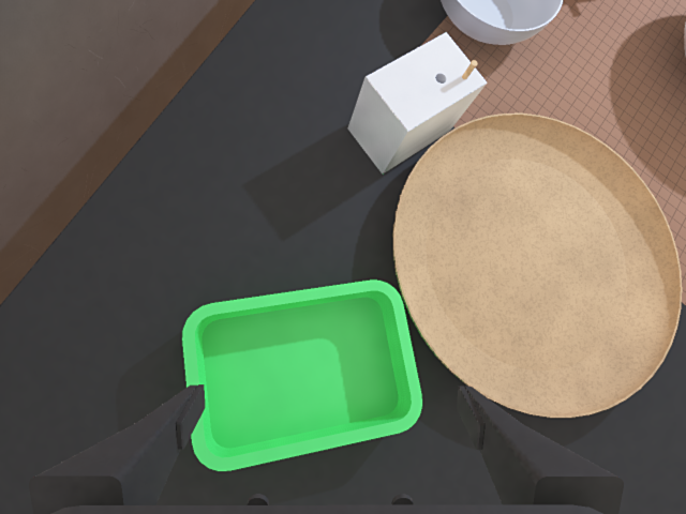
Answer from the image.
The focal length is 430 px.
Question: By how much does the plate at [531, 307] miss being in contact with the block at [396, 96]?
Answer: 0.6cm

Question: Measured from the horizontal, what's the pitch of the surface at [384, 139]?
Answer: 90 deg

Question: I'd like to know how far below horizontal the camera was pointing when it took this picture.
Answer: 73 deg

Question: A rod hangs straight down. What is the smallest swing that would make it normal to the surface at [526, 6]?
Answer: 42 deg

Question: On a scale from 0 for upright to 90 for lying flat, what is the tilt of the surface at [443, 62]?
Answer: 90 deg

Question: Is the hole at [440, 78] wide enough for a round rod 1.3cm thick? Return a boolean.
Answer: False

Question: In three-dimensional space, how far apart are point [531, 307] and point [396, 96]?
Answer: 18.7cm

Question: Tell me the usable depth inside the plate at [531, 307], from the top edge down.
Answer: 1.9cm

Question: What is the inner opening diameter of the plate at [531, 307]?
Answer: 23.0cm

